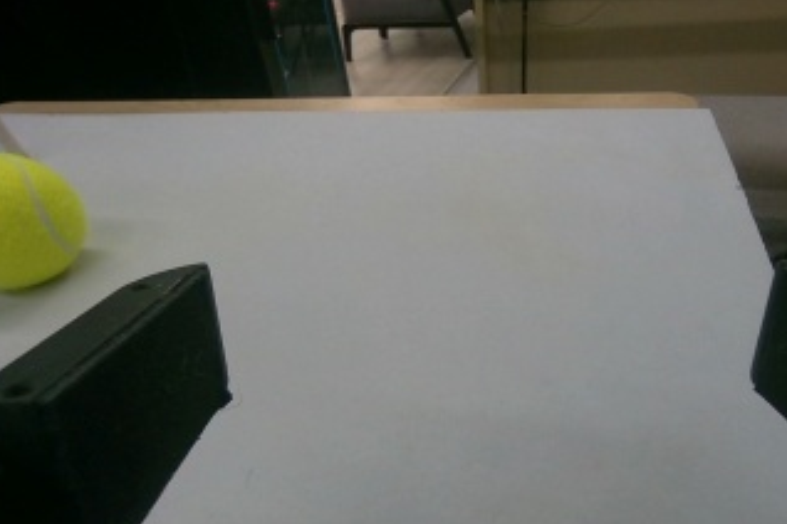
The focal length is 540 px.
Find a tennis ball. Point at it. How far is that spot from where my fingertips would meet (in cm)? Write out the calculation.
Where the fingertips would meet: pixel (492, 322), depth ≈ 11.2 cm
Tennis ball: pixel (1, 221), depth ≈ 23.9 cm
Forward = object depth - fingertip depth = 23.9 - 11.2 = 12.7 cm
Right of the fingertips ≈ -20.9 cm
Down from the fingertips ≈ -3.8 cm
Total distance = sqrt(forward^2 + right^2 + down^2) = sqrt(12.7^2 + (-20.9)^2 + (-3.8)^2) = 24.7 cm
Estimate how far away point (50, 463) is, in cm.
5.5
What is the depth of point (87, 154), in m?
0.43
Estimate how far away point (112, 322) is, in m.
0.07
